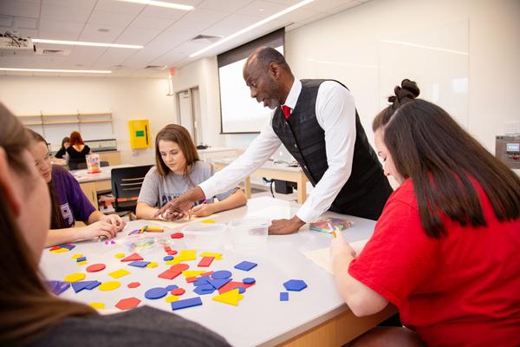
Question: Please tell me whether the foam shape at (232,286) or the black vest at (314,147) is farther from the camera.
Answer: black vest

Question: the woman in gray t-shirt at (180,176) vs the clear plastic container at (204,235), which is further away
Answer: woman in gray t-shirt

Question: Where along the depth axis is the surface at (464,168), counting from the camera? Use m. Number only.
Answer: 1.14

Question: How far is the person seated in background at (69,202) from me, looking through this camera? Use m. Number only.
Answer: 1.94

